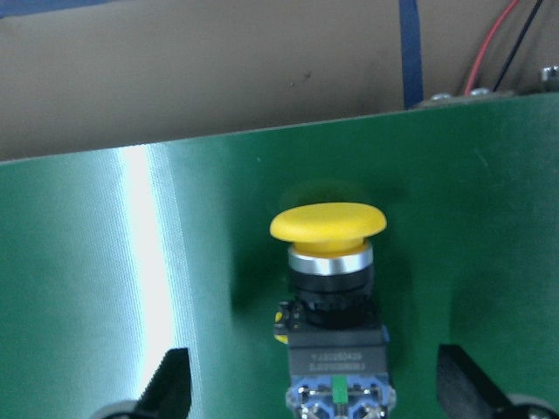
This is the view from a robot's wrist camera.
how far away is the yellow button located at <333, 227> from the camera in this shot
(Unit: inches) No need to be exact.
5 in.
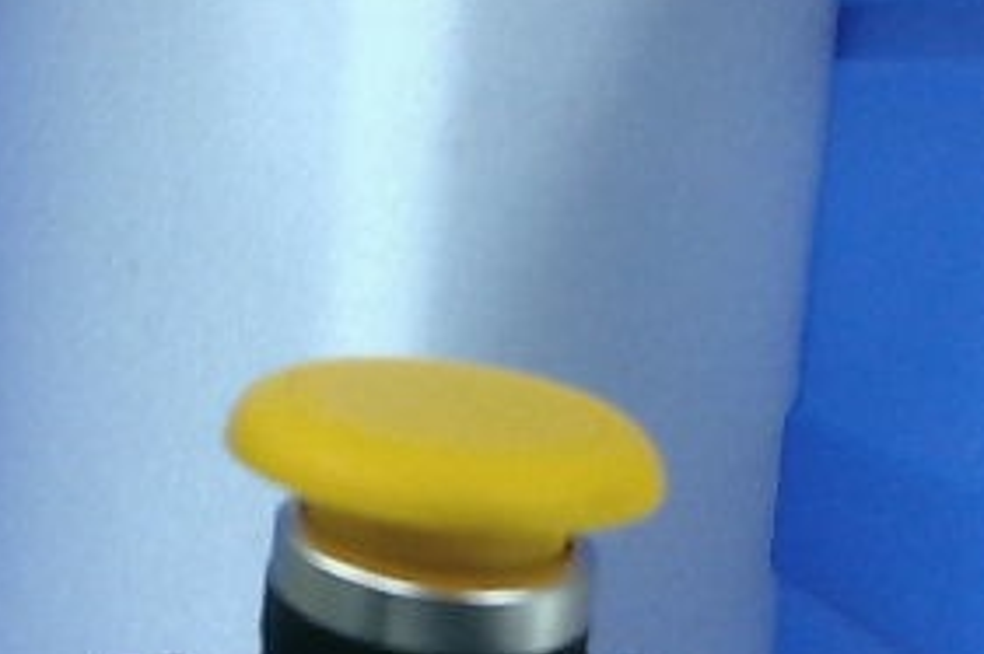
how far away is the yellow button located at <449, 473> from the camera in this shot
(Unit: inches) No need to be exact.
6 in.
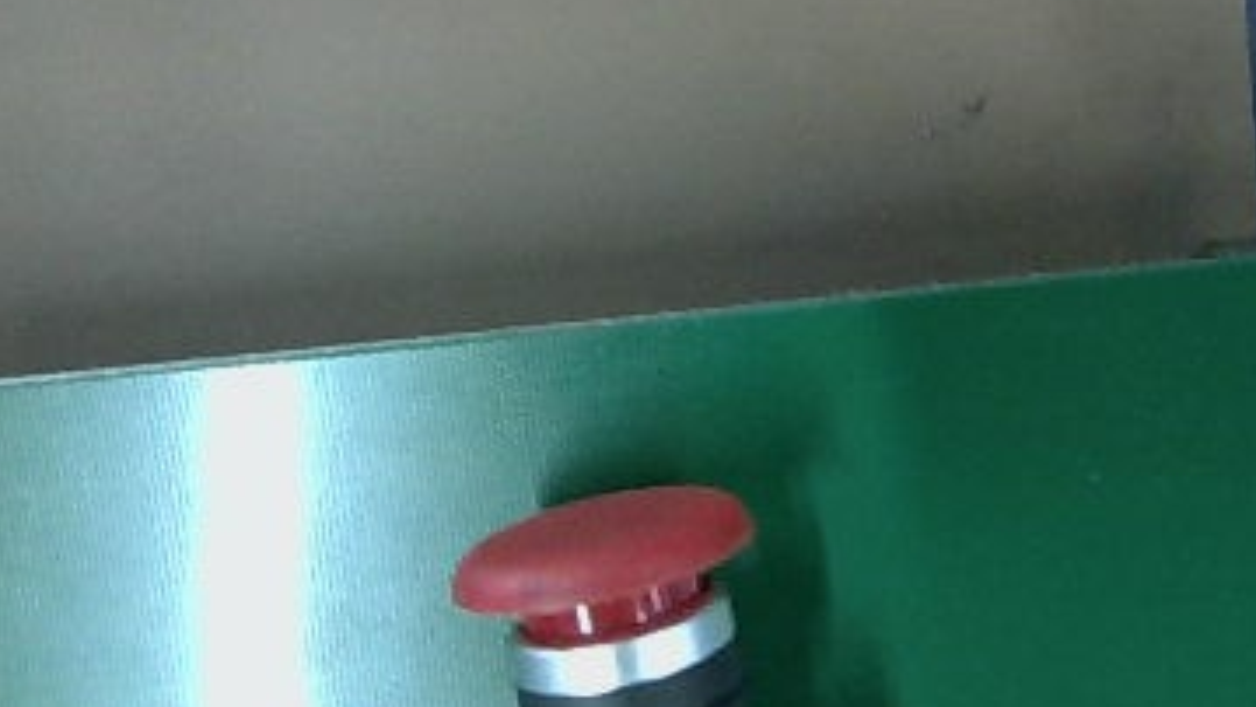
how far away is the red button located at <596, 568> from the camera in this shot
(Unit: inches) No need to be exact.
8 in.
